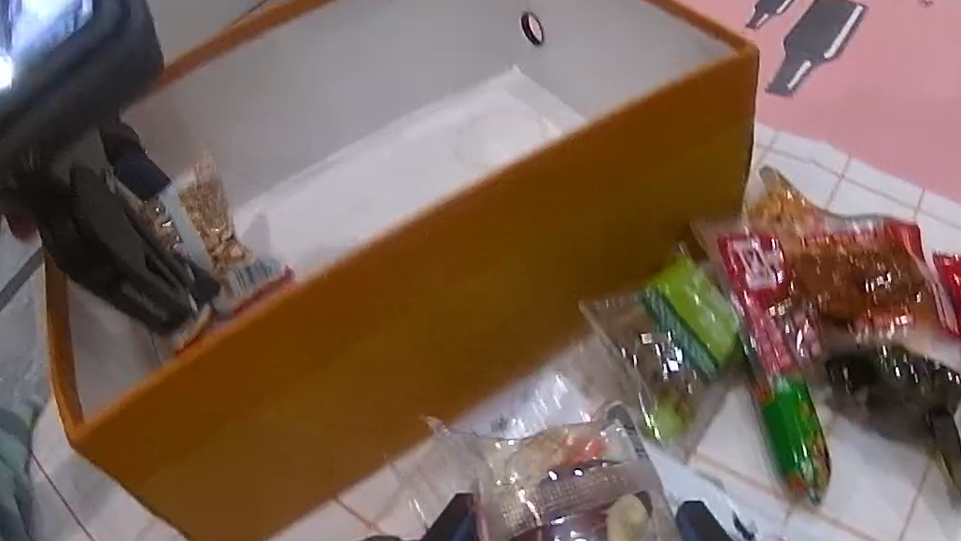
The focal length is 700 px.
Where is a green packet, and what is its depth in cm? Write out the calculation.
Location: (672, 341)
Opposite edges: (621, 386), (738, 323)
Apparent span = sqrt((738 - 621)**2 + (386 - 323)**2) = 133 px
True span ~ 5.4 cm
Distance from the camera = focal length * true span / apparent span = 700 * 5.4 / 133 = 28.4 cm
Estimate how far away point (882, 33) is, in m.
0.468
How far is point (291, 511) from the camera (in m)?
0.274
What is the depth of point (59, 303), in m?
0.218
